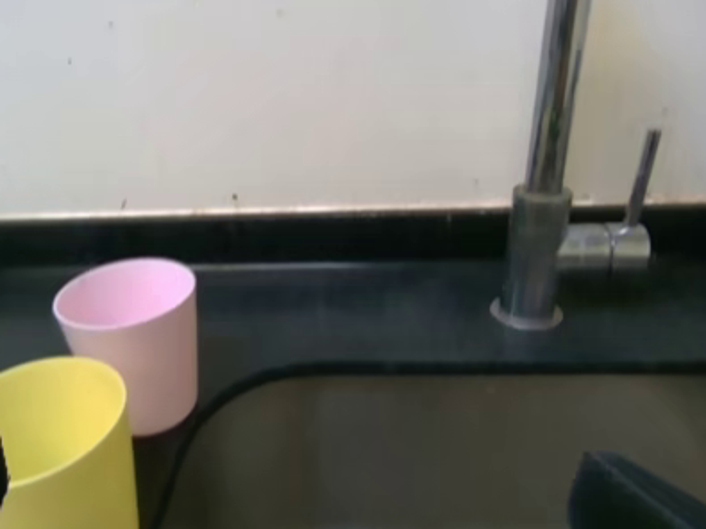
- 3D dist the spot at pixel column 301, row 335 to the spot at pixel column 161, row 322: 0.148m.
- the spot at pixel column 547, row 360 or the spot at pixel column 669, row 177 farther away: The spot at pixel column 669, row 177.
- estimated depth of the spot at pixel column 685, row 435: 0.420m.
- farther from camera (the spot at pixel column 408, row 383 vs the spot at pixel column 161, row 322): The spot at pixel column 408, row 383.
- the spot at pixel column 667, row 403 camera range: 0.412m.
